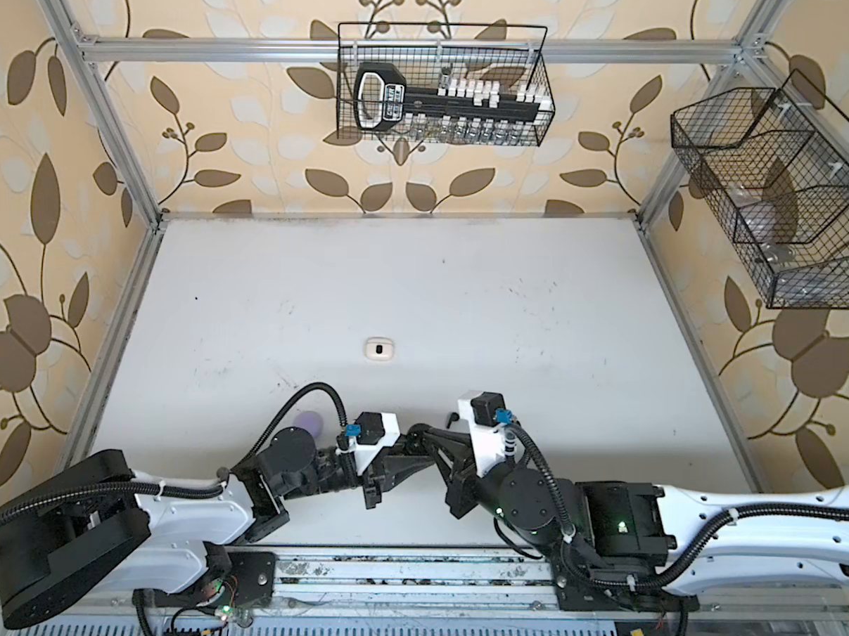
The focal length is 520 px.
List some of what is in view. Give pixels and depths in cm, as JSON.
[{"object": "black tool with white parts", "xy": [382, 102], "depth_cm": 85.7}]
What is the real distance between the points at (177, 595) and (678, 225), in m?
1.17
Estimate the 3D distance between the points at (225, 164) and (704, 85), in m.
0.99
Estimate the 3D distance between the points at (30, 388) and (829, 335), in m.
1.25
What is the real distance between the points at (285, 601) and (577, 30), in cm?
103.7
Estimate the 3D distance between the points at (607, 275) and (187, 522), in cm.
95.7
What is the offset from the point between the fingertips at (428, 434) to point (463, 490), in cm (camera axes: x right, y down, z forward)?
2.7, 3.0, -10.3
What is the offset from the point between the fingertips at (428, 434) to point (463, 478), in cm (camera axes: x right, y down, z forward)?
2.6, 1.5, -10.8
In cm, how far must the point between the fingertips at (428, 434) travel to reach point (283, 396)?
20.5
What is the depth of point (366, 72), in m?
0.81
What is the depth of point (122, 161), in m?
1.13
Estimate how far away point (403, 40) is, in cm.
93.5
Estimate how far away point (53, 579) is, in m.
0.42
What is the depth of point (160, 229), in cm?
123.8
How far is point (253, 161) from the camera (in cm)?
114.9
